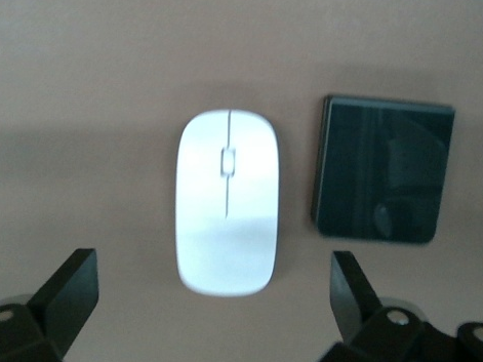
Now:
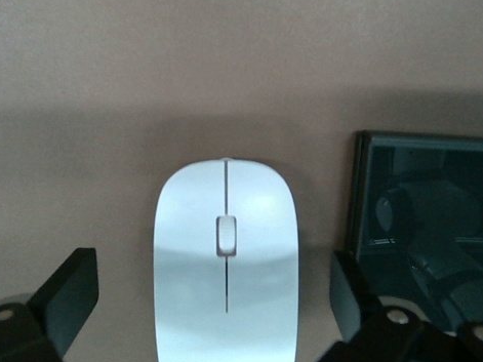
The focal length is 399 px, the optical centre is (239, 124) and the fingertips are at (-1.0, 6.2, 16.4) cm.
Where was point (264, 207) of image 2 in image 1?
[255, 144]
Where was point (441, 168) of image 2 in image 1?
[381, 124]
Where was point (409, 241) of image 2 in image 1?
[357, 179]
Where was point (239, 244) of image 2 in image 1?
[237, 168]
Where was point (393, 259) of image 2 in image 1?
[346, 191]
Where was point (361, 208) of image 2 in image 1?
[323, 152]
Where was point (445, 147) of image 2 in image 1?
[385, 106]
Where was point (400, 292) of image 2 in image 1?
[350, 214]
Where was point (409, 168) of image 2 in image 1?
[358, 122]
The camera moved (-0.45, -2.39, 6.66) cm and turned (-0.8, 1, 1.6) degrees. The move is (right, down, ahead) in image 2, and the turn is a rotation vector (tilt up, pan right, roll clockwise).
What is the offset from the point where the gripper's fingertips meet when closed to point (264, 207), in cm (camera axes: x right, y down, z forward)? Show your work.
In image 1: (255, 144)
Lens distortion: small
With the camera's turn undone = (255, 144) rotated by (0.8, -1, -1.6) degrees = (248, 138)
Parallax in y = 138 - 207 = -69 px
Pixels from centre = 138 - 124 = 14 px
Depth = (focal length × move down - pixels from centre × move ahead) / parallax = (399 × (-2.39) - 14 × 6.66) / (-69) = (-953.61 - 93.24) / (-69) = -1046.85 / (-69) = 15.2 cm
Right of the camera = (x - centre x) × depth / focal length = (264 - 239) × 15.2 / 399 = 1.0 cm
Down from the camera = (y - centre y) × depth / focal length = (207 - 124) × 15.2 / 399 = 3.2 cm
From the fingertips = (right, down, depth) - fingertips = (1.0, 3.2, 15.2) - (-1.0, 6.2, 16.4) = (2.0, -3.0, -1.2) cm
Between the fingers? no
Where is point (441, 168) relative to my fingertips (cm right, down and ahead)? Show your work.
In image 1: (381, 124)
Lens distortion: small
With the camera's turn undone = (381, 124) rotated by (0.8, -1, -1.6) degrees = (373, 115)
Parallax in x = 373 - 441 = -68 px
Pixels from centre = 373 - 239 = 134 px
Depth = (focal length × move right - pixels from centre × move ahead) / parallax = (399 × (-0.45) - 134 × 6.66) / (-68) = (-179.55 - 892.44) / (-68) = -1071.99 / (-68) = 15.8 cm
Right of the camera = (x - centre x) × depth / focal length = (441 - 239) × 15.8 / 399 = 8.0 cm
Down from the camera = (y - centre y) × depth / focal length = (168 - 124) × 15.8 / 399 = 1.7 cm
From the fingertips = (right, down, depth) - fingertips = (8.0, 1.7, 15.8) - (-1.0, 6.2, 16.4) = (9.0, -4.5, -0.6) cm
Between the fingers? no
